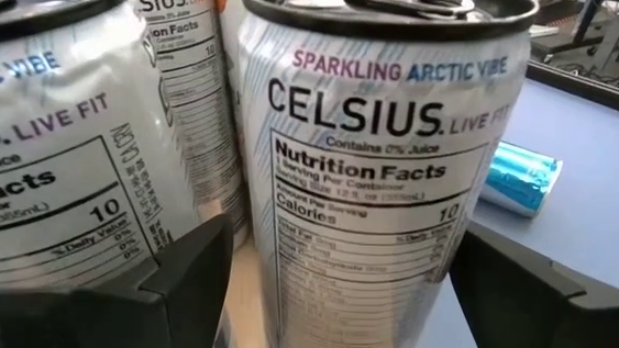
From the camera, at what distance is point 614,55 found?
252.7 centimetres

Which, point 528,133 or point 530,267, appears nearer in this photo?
point 530,267

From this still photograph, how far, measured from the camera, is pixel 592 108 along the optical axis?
45.2 cm

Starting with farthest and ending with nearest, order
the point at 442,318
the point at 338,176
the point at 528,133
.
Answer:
the point at 528,133
the point at 442,318
the point at 338,176

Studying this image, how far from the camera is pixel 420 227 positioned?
7.2 cm

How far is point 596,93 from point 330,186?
559 millimetres

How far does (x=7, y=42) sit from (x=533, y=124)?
1.591 feet

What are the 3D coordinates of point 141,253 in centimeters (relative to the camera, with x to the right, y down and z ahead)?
(-3.7, 1.7, 7.8)

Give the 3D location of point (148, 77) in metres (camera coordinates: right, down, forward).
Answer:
(-0.031, -0.019, 0.068)

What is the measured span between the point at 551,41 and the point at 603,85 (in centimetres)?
304.8

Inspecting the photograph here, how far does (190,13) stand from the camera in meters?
0.129

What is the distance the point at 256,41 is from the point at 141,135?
2.9 cm

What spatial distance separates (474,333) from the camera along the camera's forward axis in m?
0.089

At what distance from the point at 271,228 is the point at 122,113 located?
0.039 m

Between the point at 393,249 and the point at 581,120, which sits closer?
the point at 393,249

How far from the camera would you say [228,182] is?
0.183 m

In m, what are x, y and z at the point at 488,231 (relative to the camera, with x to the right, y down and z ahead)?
(0.047, 0.015, 0.091)

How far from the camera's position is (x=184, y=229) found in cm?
9.2

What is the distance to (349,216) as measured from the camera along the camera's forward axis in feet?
0.224

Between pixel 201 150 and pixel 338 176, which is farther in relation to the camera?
pixel 201 150

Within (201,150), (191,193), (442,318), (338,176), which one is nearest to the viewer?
(338,176)

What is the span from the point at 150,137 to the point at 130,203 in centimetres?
1.4

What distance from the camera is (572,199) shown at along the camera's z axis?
311mm
